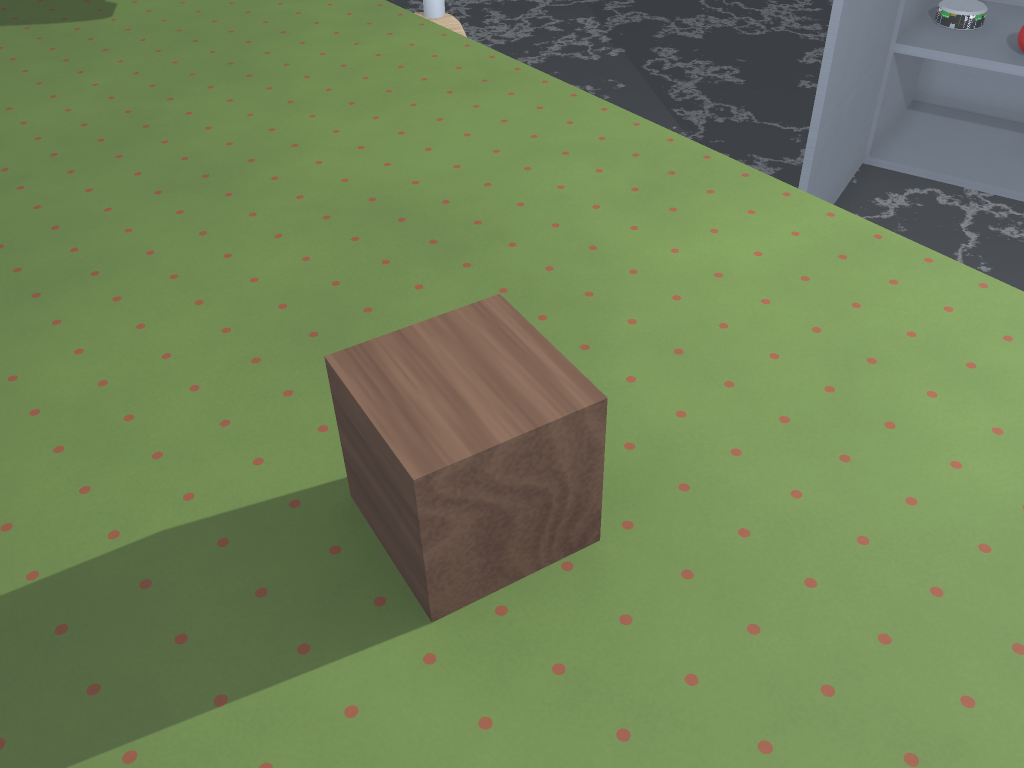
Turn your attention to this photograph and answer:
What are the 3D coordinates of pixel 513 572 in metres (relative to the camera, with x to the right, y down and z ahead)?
(0.000, 0.037, 0.187)

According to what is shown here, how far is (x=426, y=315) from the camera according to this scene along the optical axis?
258 mm

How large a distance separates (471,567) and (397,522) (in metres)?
0.016

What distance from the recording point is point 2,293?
27.1cm

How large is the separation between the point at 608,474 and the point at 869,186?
1786 mm

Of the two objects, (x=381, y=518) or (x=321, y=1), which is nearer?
(x=381, y=518)

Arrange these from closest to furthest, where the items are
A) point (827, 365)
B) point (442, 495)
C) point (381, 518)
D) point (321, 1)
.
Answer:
1. point (442, 495)
2. point (381, 518)
3. point (827, 365)
4. point (321, 1)

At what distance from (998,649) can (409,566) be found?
0.109m

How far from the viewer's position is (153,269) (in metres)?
0.278

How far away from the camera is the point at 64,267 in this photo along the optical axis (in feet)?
0.919

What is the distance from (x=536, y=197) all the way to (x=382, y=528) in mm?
147

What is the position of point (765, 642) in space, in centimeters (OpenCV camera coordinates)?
(4.7, 4.7, 17.7)

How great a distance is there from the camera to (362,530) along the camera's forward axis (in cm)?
20.0

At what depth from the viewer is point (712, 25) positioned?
2.481 m

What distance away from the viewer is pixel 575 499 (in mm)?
184

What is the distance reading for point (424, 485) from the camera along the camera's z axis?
0.160 metres

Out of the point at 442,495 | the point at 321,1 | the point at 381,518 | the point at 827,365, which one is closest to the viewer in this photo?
the point at 442,495

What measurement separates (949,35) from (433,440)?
1.903m

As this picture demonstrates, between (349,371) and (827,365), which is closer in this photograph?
(349,371)

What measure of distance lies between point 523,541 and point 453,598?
0.017 m

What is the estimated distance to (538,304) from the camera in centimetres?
26.0

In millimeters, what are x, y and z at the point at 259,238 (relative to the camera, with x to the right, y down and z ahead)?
(-76, -44, 290)
